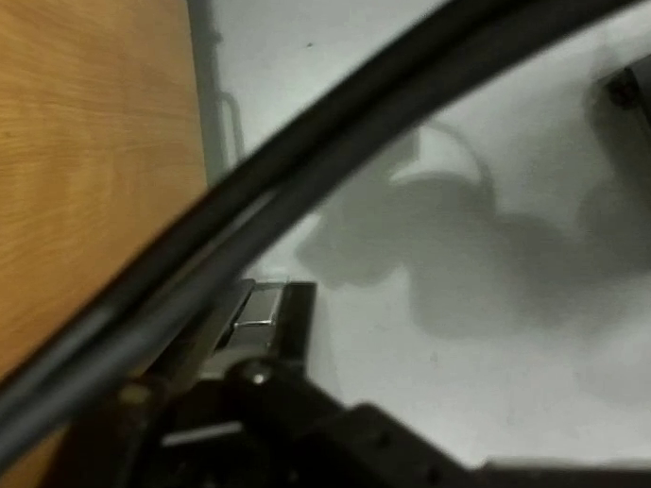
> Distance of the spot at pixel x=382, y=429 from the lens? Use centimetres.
Roughly 9.4 centimetres.
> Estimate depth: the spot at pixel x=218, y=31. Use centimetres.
Close to 98.1 centimetres.
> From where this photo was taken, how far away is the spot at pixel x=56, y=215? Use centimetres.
About 38.8 centimetres from the camera.
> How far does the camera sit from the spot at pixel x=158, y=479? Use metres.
Around 0.106 metres.
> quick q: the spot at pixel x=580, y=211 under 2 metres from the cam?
yes
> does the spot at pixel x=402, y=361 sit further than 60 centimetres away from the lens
yes
